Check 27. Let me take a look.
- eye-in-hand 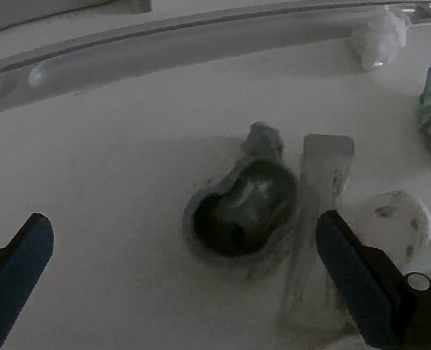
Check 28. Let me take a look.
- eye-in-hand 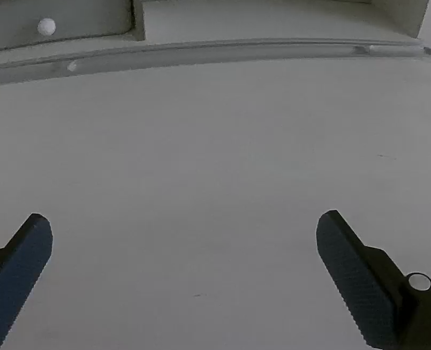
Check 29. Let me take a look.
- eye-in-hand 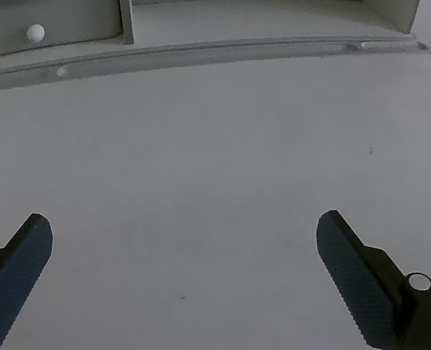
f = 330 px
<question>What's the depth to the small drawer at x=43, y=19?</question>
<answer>35.5 cm.</answer>
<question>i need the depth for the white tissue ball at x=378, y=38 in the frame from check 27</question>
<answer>Somewhere near 20.1 cm.</answer>
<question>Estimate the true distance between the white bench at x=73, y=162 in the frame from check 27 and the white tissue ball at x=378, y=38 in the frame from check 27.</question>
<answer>Around 21.7 cm, point to point.</answer>
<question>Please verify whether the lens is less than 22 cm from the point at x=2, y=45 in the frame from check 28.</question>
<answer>Nope.</answer>
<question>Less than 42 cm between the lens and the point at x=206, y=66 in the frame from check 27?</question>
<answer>Yep.</answer>
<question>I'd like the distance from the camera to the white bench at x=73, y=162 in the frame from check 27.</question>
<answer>16.6 cm from the camera.</answer>
